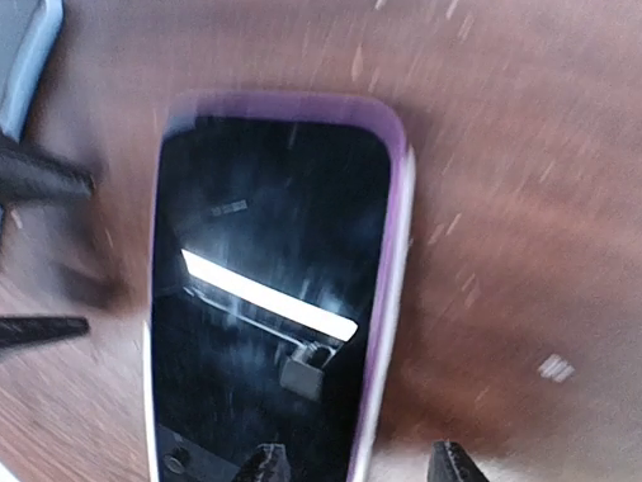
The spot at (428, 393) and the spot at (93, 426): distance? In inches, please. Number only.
5.5

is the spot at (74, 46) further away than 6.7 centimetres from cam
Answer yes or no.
Yes

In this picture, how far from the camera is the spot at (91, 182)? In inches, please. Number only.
5.9

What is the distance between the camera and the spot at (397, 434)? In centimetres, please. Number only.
12.1

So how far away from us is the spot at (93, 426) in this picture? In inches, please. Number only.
6.2

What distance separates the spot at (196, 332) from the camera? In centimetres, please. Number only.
12.5

